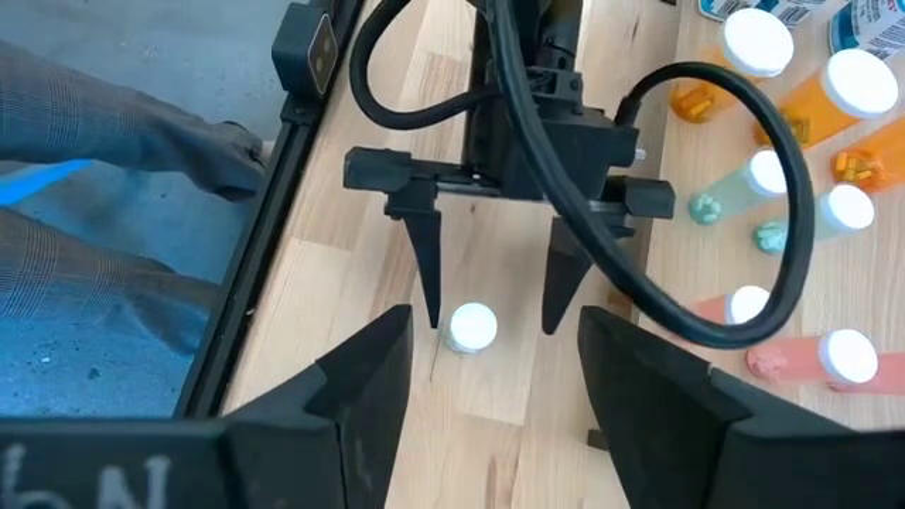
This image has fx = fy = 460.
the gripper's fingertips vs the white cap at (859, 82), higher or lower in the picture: Lower
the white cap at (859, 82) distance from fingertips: 31.7 centimetres
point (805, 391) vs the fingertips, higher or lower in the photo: Lower
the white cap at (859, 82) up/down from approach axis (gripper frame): Up: 5.7 centimetres
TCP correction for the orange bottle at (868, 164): Right: 28.0 centimetres; up: 0.4 centimetres
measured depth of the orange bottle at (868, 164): 31.4 centimetres
